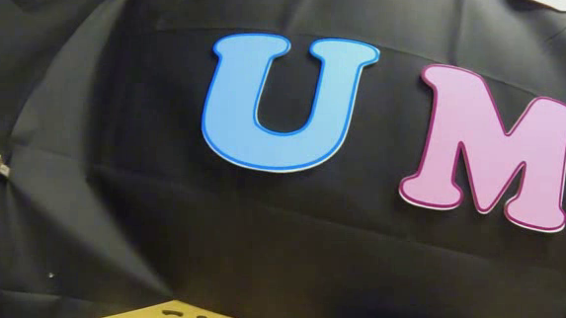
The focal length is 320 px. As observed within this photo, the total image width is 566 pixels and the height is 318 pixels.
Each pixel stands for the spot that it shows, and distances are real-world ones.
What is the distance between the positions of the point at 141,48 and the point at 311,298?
2.804 ft

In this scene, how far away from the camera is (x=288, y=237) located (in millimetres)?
633

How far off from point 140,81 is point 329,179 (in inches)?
22.35

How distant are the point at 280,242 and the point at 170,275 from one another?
1.027 ft

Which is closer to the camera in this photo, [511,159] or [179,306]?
[511,159]

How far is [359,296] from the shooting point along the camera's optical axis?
0.580 meters

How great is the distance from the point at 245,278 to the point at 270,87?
0.472m

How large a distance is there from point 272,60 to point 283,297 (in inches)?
23.32

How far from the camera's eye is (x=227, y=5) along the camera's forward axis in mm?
769

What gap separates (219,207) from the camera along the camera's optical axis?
67.6 cm

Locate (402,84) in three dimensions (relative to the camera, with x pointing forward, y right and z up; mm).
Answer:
(642, 244, 192)

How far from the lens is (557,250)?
475 millimetres

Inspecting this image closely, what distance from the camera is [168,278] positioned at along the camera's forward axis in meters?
0.714

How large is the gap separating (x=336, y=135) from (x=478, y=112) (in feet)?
1.024

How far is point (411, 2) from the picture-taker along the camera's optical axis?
696mm

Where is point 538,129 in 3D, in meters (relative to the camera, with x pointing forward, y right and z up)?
(0.542, 0.547, 0.110)

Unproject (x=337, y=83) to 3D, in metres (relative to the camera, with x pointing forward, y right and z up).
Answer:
(0.664, 0.107, 0.186)

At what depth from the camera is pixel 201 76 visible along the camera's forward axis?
2.382 feet

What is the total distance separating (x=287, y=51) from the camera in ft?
2.312

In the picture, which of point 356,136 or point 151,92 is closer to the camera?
point 356,136

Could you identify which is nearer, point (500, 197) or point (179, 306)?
point (500, 197)
